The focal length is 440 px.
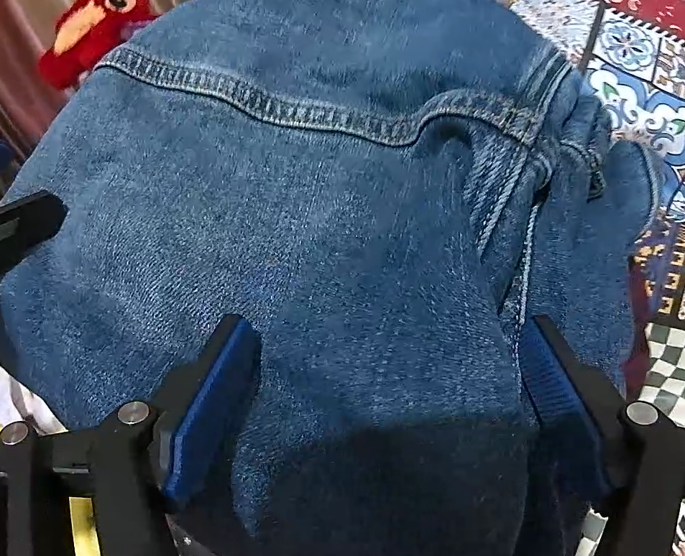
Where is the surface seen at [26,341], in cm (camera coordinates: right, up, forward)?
(-10.7, -2.6, 12.2)

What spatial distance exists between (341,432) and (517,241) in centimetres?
7.4

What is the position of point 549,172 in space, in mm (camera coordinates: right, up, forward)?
(66, 32, 128)

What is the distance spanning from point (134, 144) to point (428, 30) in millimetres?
123

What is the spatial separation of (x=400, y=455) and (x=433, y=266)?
0.171 ft

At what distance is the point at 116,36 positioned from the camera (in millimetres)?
756

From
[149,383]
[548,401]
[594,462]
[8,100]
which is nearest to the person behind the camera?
[594,462]

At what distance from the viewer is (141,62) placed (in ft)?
0.517

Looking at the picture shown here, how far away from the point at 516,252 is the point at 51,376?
0.489 ft

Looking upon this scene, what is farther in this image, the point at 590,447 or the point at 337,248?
the point at 337,248

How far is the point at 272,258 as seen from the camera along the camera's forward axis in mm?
126

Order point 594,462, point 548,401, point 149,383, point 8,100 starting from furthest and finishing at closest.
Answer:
point 8,100 > point 149,383 > point 548,401 > point 594,462

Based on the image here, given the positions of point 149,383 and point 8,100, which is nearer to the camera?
point 149,383

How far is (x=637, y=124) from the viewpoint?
309 millimetres

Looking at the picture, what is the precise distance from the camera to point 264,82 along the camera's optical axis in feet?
0.498

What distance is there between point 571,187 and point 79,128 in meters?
0.187

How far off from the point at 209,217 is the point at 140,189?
29mm

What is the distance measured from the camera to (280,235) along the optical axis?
12.9 centimetres

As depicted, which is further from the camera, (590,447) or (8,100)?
(8,100)

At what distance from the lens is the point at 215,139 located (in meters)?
0.144

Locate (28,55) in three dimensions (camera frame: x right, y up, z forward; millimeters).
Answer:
(-1054, 666, 1047)

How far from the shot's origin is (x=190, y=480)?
7.1cm

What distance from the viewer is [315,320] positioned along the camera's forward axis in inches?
4.72
